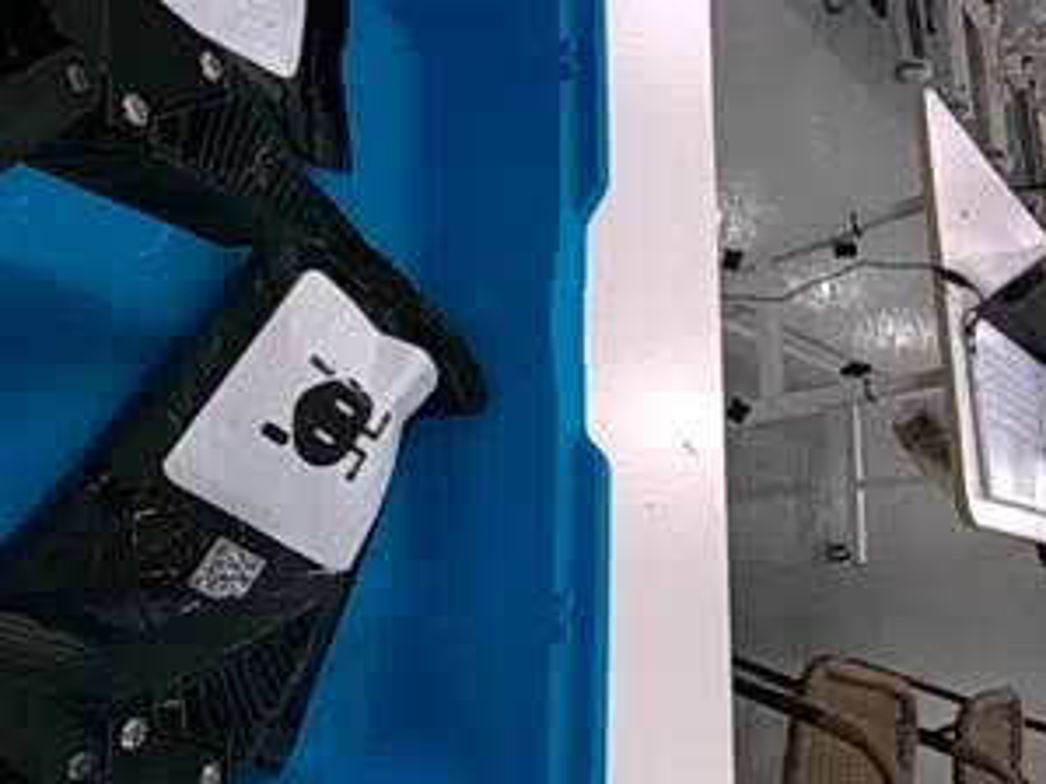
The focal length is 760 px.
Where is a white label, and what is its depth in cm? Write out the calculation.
Location: (281, 456)
Opposite edges: (252, 523), (365, 321)
Size in the image = √((365 − 252)² + (523 − 321)²) = 231 px
Actual size ≈ 6.3 cm
Distance = focal length × actual size ÷ size in the image = 760 × 6.3 ÷ 231 = 20.7 cm
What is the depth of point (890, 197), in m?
2.935
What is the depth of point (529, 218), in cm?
24.9
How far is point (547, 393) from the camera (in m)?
0.232
